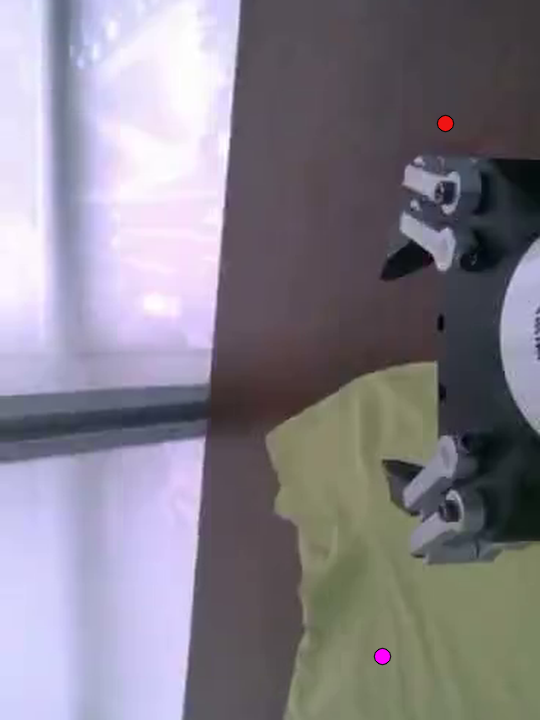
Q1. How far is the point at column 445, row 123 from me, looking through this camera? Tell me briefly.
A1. The point at column 445, row 123 sits about 325 mm away.

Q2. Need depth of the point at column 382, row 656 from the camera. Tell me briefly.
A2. Around 381 mm.

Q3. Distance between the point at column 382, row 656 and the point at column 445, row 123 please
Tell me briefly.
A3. Estimated: 410 mm.

